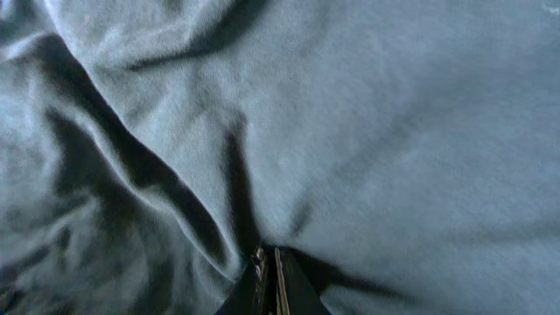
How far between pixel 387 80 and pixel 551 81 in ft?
0.108

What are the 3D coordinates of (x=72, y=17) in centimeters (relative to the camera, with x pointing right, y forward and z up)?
(-7.8, 10.7, 5.3)

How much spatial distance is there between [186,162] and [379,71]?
66 mm

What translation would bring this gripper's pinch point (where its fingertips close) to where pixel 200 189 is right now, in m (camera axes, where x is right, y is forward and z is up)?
(-0.025, 0.000, 0.024)

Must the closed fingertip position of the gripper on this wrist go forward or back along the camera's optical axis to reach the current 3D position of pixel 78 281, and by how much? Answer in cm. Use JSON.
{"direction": "forward", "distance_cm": 2.2}

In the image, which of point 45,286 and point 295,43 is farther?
point 45,286

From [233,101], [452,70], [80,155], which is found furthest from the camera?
[80,155]

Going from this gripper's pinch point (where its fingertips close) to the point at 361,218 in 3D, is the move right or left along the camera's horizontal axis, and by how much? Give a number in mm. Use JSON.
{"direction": "right", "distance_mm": 24}

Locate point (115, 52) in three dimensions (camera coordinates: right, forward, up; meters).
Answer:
(-0.057, 0.099, 0.037)

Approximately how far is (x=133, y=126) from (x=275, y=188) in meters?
0.057

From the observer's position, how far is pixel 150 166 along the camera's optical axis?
0.109 metres

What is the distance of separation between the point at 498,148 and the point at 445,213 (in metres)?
0.020

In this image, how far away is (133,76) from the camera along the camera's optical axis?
10.0cm

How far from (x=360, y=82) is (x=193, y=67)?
53 mm

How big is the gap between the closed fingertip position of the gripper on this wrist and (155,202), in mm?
51

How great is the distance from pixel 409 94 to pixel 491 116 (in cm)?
1.9

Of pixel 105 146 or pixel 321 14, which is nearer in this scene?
pixel 321 14

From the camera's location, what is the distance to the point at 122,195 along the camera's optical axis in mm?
114

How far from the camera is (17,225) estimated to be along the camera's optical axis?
120mm

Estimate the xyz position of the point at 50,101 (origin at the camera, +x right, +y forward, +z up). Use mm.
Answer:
(-94, 116, 23)

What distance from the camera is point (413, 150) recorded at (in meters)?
0.075

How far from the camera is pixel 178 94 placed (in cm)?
9.4

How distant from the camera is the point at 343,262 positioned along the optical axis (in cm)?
8.6

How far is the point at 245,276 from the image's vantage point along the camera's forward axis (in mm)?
70

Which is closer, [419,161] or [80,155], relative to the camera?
[419,161]

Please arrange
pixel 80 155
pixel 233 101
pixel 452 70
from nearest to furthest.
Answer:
pixel 452 70 < pixel 233 101 < pixel 80 155

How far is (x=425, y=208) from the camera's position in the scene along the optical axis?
0.075 meters
